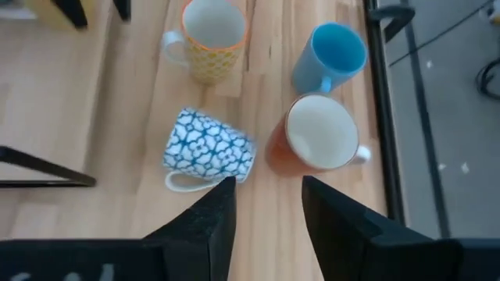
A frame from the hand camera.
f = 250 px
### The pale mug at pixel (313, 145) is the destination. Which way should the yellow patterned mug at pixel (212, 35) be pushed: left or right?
Right

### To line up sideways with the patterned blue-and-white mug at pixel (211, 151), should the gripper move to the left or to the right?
Left

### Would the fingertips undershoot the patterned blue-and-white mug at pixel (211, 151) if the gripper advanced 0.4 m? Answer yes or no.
No

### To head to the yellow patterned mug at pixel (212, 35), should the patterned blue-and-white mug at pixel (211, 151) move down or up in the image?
Up

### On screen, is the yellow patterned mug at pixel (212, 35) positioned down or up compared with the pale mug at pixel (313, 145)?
Up

